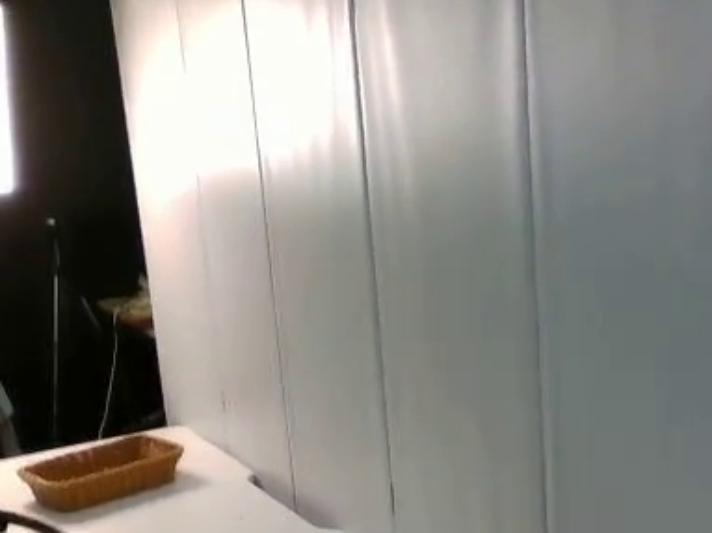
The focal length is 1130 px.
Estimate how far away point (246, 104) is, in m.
1.884
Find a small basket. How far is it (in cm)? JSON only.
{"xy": [127, 465], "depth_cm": 217.6}
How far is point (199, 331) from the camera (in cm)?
240.8
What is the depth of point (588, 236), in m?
1.078
